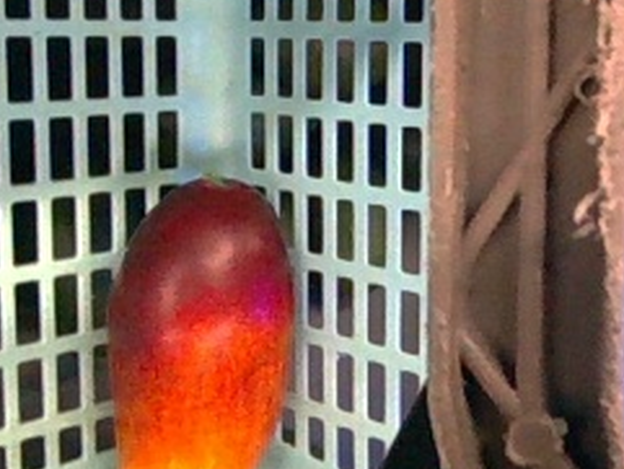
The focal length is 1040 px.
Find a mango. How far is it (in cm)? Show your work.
Location: (203, 335)
Edges: (110, 354), (291, 354)
Apparent size = 291 - 110 = 181 px
Real size ≈ 5.9 cm
Depth = focal length * real size / apparent size = 1040 * 5.9 / 181 = 33.9 cm
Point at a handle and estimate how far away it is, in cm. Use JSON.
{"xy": [557, 24], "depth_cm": 7.3}
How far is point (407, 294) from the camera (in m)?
0.33
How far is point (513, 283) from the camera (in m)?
0.07
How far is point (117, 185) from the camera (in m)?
0.36
